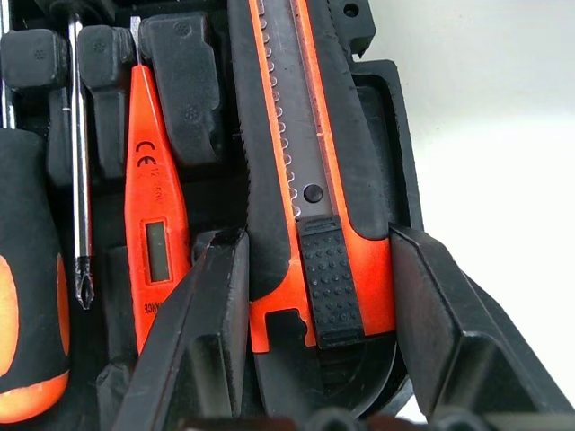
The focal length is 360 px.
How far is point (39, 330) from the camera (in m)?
0.094
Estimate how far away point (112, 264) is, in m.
0.103
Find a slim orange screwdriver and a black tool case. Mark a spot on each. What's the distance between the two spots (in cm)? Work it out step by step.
Slim orange screwdriver: pixel (154, 210), depth ≈ 10.0 cm
Black tool case: pixel (196, 93), depth ≈ 10.7 cm
Gap in the image plane ≈ 3.7 cm
Depth gap = 10.7 - 10.0 = 0.7 cm
Total distance = √(gap in the image plane² + depth gap²) = √(3.7² + 0.7²) = 3.8 cm
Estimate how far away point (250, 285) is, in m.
0.092
